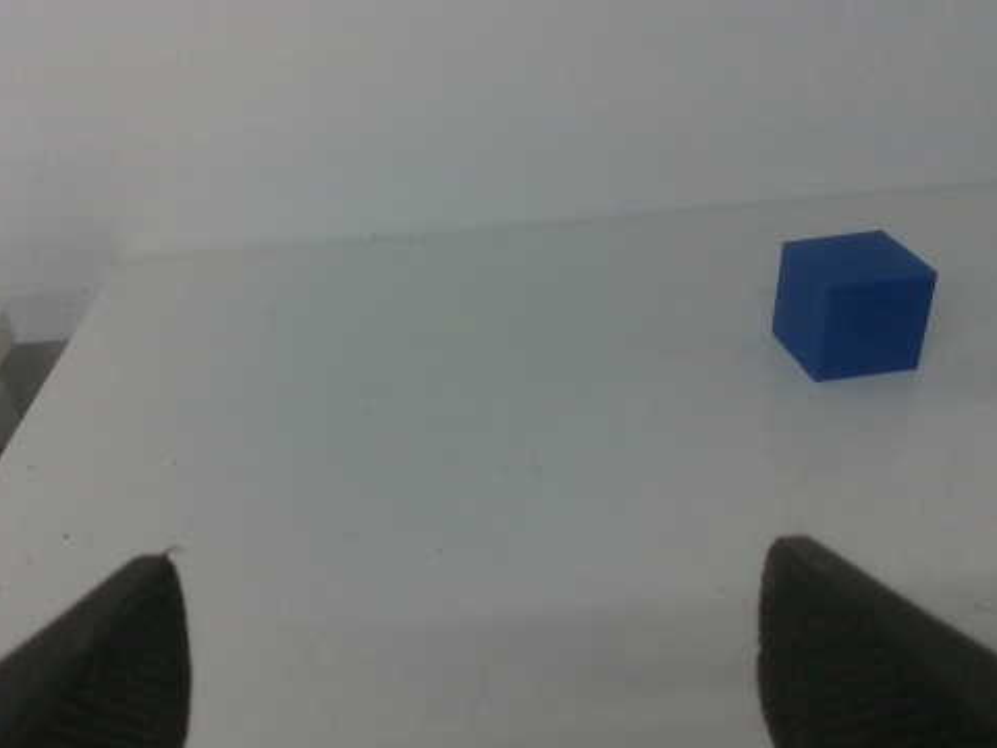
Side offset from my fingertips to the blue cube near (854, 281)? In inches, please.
6.9 inches right
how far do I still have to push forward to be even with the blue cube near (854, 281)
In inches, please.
11.7 inches
